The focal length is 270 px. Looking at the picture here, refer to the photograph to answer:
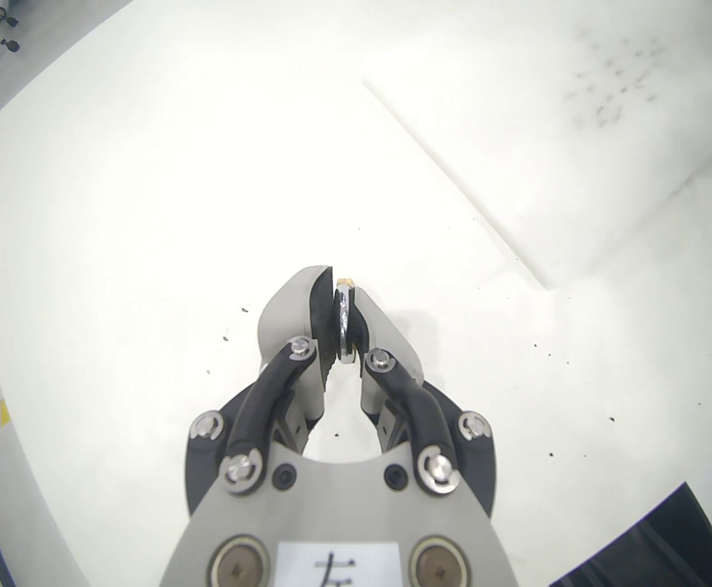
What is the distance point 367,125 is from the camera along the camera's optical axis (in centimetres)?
18.1

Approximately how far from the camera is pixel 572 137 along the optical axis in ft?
0.546

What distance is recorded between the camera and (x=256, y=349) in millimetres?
175

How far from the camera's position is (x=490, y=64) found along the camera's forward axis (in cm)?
17.6

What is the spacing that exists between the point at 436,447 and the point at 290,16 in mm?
297

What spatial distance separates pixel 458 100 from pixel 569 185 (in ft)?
0.305

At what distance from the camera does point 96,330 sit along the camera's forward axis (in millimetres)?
187

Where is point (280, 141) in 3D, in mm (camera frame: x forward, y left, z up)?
(186, 46, 108)

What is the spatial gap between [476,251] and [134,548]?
31.7cm

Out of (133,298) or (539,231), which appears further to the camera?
(133,298)

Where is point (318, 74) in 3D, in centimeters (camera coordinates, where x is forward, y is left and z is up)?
(18.8, 2.0, 16.1)

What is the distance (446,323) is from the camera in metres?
0.166

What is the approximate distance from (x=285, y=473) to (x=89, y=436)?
0.219 m

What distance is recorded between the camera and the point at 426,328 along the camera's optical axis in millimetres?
167

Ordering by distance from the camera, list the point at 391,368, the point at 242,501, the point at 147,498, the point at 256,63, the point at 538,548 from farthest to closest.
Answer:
the point at 256,63
the point at 147,498
the point at 538,548
the point at 391,368
the point at 242,501

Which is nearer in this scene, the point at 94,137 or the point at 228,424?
the point at 228,424

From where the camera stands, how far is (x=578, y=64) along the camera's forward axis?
0.170m
